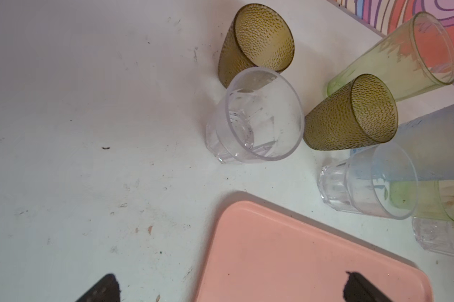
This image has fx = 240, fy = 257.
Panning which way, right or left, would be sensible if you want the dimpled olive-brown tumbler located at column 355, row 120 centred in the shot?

Right

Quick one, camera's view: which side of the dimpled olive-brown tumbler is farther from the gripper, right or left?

Right

